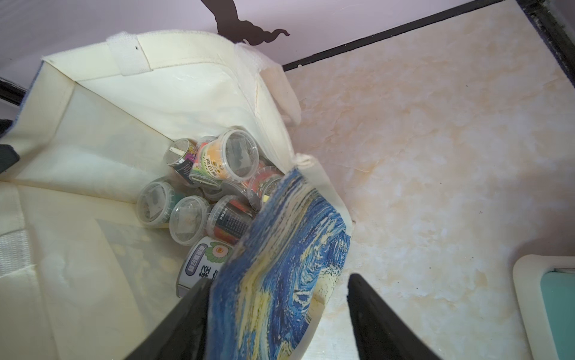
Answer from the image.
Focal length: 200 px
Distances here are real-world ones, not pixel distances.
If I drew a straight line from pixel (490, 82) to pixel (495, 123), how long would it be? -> about 8 centimetres
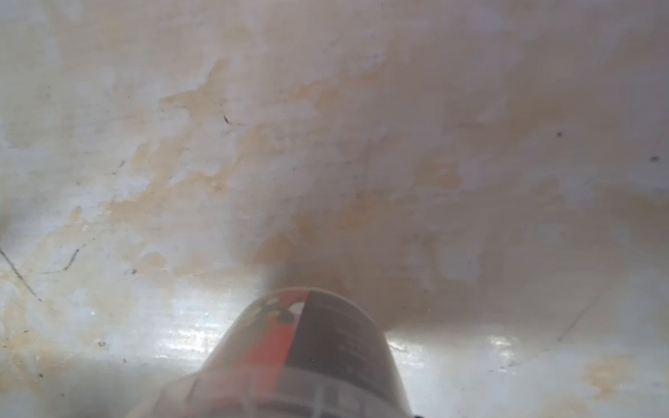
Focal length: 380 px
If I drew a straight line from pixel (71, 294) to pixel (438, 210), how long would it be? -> about 15 centimetres
